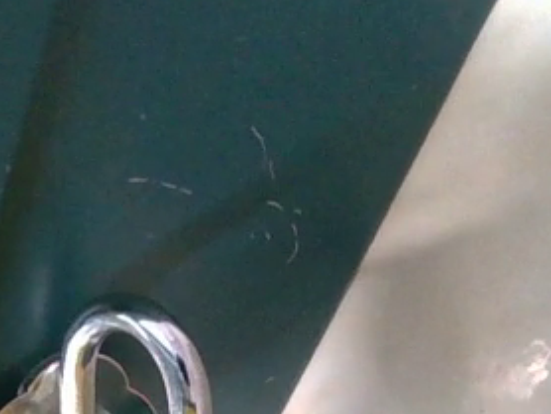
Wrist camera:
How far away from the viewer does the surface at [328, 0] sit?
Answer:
about 3.5 inches
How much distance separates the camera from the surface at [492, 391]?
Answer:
about 4.0 inches
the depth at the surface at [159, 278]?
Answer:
about 3.8 inches
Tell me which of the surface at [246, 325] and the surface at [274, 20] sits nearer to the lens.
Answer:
the surface at [274, 20]
